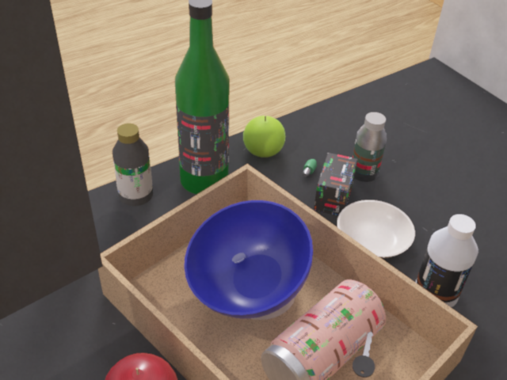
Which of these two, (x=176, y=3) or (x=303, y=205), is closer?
(x=303, y=205)

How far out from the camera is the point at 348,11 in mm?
2881

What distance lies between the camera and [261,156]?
1022 millimetres

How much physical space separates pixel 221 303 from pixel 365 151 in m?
0.346

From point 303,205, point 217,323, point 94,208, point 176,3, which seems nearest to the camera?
point 217,323

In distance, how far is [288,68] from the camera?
2518mm

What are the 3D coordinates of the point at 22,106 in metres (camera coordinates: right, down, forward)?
(-0.188, -0.068, 0.514)

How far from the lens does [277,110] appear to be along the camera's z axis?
7.583 ft

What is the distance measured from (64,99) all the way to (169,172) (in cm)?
47.2

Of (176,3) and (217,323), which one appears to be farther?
(176,3)

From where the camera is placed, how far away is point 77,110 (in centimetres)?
226.6

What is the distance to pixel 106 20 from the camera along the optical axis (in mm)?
2741

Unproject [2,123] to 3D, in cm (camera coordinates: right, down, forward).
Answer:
(-20.3, -5.4, 51.1)

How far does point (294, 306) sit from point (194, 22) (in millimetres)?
386

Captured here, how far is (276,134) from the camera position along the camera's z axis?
100.1 centimetres

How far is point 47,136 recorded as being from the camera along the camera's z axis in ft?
1.793

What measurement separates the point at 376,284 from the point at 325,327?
130 millimetres
